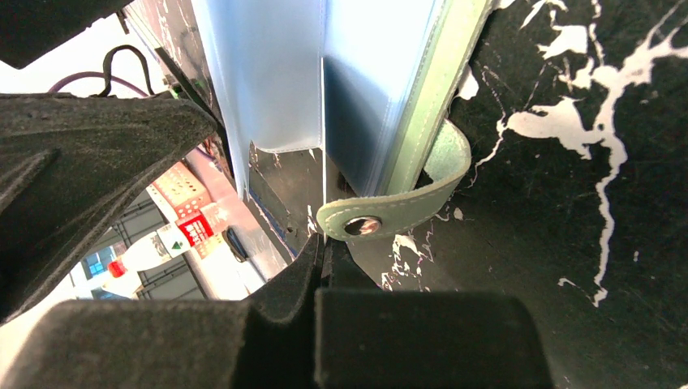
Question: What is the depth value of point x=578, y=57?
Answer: Roughly 6.5 centimetres from the viewpoint.

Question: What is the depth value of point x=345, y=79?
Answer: Roughly 12.4 centimetres from the viewpoint.

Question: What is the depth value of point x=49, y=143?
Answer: Roughly 7.9 centimetres from the viewpoint.

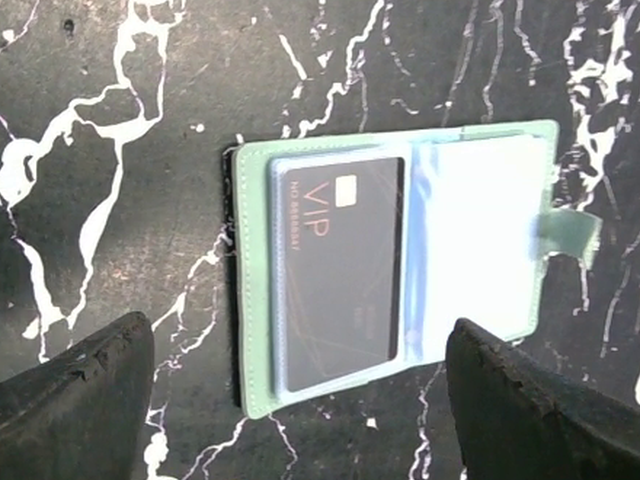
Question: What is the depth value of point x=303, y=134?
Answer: Roughly 22.8 centimetres from the viewpoint.

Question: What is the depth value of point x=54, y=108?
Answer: Roughly 18.3 centimetres from the viewpoint.

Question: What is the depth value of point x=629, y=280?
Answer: Roughly 35.2 centimetres from the viewpoint.

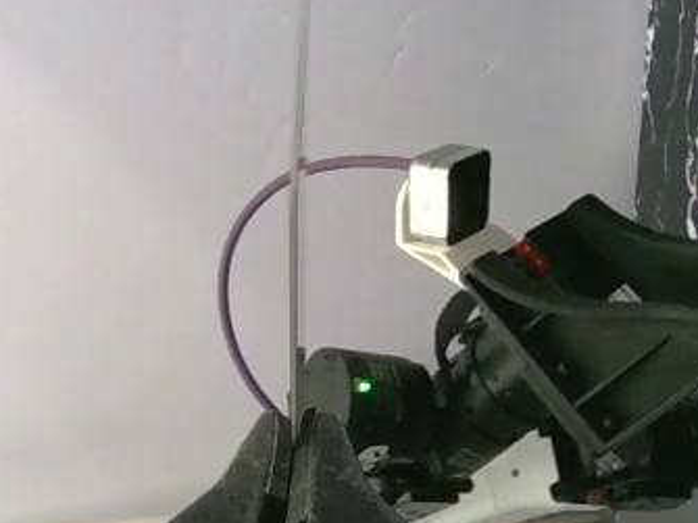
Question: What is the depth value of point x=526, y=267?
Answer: Roughly 44.2 centimetres from the viewpoint.

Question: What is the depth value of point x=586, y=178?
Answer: Roughly 84.7 centimetres from the viewpoint.

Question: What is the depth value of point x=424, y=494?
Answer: Roughly 50.3 centimetres from the viewpoint.

